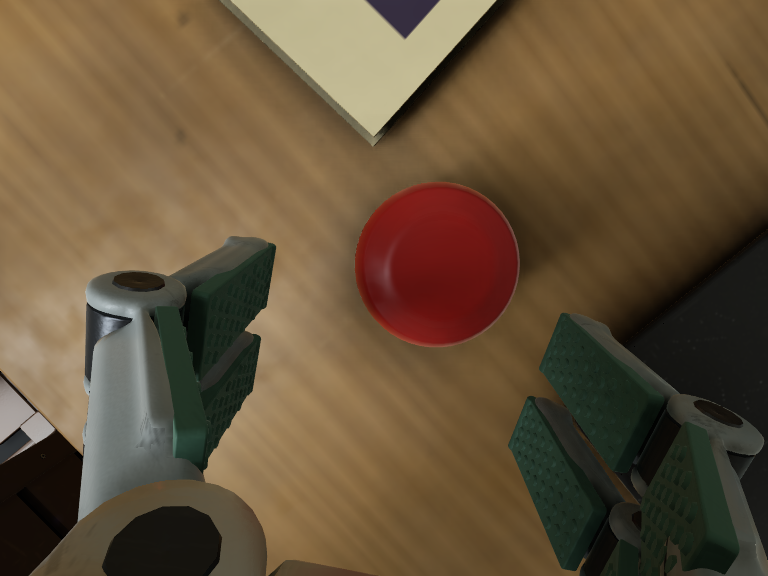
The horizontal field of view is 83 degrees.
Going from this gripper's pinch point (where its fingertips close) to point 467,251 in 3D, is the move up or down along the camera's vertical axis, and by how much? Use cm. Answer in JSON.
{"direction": "up", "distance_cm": 3.6}

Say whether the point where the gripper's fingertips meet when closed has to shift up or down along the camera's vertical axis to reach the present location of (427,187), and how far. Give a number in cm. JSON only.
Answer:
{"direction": "up", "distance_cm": 5.9}

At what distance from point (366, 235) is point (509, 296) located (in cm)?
5.7

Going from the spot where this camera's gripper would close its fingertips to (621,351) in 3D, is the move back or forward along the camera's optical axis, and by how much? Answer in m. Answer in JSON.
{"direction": "back", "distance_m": 0.020}

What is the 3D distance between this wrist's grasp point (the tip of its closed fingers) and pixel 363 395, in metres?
0.098

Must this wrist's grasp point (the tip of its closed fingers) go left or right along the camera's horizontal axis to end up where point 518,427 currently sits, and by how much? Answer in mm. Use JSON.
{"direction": "right", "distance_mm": 39}

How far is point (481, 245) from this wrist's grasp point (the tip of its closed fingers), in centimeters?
5.4

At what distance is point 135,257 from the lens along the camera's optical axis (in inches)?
8.21

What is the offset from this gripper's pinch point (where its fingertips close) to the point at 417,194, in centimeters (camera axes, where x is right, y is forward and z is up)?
(0.7, 2.5, 5.6)

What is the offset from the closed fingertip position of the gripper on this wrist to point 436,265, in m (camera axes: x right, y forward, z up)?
(0.013, 0.025, 0.031)

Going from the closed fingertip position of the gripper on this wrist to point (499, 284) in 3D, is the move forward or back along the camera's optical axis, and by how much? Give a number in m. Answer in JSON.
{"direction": "forward", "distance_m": 0.027}

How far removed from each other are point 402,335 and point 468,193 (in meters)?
0.056

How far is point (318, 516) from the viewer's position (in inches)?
8.84

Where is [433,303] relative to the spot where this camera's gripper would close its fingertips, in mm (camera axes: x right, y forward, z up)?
(12, 26, 18)

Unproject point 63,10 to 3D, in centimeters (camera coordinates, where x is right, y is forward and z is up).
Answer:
(-14.6, 19.7, 12.6)

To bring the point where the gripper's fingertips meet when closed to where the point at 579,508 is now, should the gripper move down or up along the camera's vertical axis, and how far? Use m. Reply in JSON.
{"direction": "down", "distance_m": 0.028}

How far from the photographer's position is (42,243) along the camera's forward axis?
8.13 inches

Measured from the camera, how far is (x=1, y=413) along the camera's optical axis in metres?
0.468

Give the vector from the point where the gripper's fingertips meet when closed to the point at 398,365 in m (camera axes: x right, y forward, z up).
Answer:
(0.002, 0.091, -0.016)

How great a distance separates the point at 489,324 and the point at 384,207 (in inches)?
2.26
